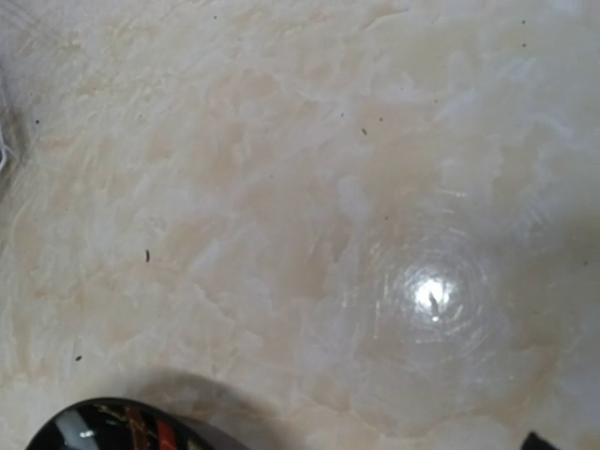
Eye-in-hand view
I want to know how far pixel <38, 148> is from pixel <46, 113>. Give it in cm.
I'd say 3.9 centimeters.
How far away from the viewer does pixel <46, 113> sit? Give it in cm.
Estimated at 41.4 centimeters.
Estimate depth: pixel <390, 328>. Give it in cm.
Approximately 19.0 centimeters.
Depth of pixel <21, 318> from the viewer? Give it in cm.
33.1 centimeters from the camera.
